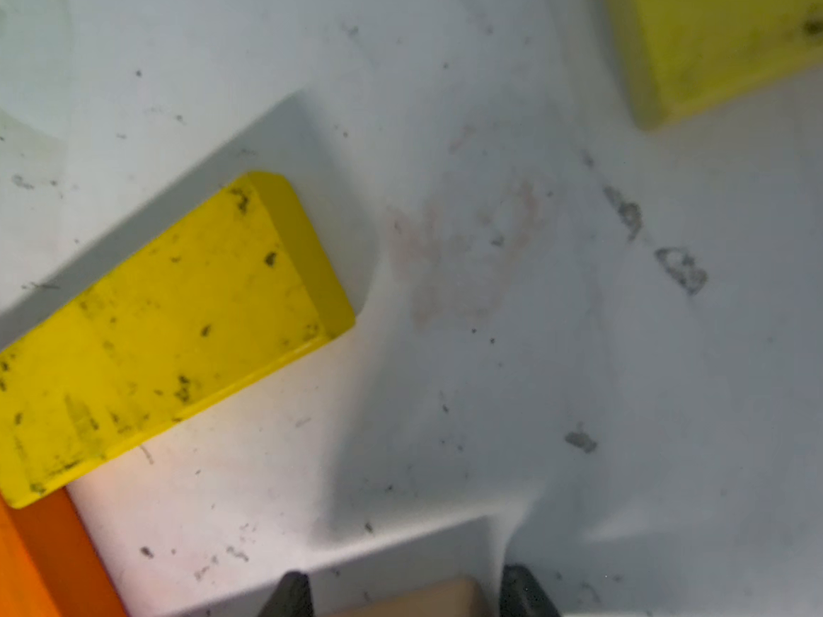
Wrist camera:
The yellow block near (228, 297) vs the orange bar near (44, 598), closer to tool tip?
the yellow block
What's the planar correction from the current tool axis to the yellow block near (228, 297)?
2.9 cm left, 5.4 cm up
